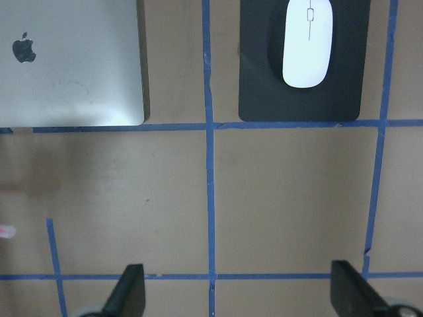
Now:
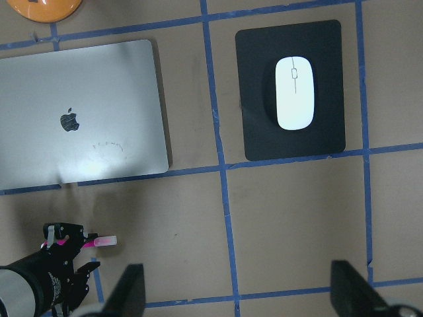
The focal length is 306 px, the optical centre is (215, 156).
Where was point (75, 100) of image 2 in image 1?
[33, 24]
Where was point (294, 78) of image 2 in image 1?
[309, 21]
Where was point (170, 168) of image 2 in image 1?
[146, 121]
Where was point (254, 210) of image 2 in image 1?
[243, 180]
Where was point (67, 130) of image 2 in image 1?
[20, 60]
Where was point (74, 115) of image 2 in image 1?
[30, 42]
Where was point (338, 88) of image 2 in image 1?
[360, 41]
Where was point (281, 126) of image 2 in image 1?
[285, 82]
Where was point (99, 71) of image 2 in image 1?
out of view
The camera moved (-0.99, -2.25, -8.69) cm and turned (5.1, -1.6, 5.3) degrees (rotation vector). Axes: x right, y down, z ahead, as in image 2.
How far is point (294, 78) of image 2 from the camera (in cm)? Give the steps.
Match in image 1: (309, 21)
Lens distortion: small
With the camera's turn undone = (309, 21) rotated by (-5.1, 1.6, -5.3) degrees = (304, 43)
Disparity in y = 43 - 78 = -35 px
Pixels from centre = 43 - 156 = -113 px
Depth = (focal length × move down - pixels from centre × move ahead) / disparity = (306 × (-2.25) - (-113) × (-8.69)) / (-35) = (-688.5 - 981.97) / (-35) = -1670.47 / (-35) = 47.7 cm
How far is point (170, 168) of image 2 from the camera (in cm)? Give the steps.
Match in image 1: (146, 121)
Lens distortion: small
With the camera's turn undone = (146, 121) rotated by (-5.1, 1.6, -5.3) degrees = (154, 155)
Disparity in x = 154 - 170 = -16 px
Pixels from centre = 154 - 215 = -61 px
Depth = (focal length × move right - pixels from centre × move ahead) / disparity = (306 × (-0.99) - (-61) × (-8.69)) / (-16) = (-302.94 - 530.09) / (-16) = -833.03 / (-16) = 52.1 cm
